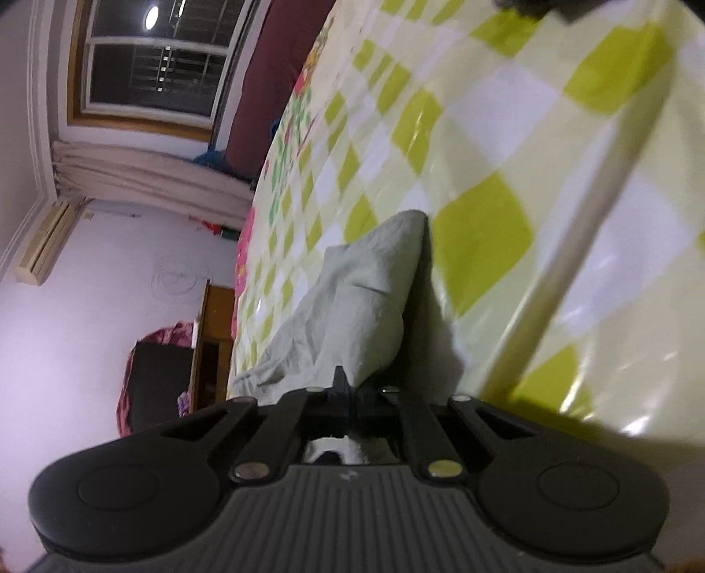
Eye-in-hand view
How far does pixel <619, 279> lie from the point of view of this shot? About 0.08m
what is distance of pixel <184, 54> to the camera About 1.64m
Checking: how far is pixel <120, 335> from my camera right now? About 1.68m
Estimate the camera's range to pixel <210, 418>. About 0.07m
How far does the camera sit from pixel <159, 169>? About 1.97m
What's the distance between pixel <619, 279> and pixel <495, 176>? About 0.08m
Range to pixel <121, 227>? About 2.04m
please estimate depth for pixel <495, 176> About 0.14m
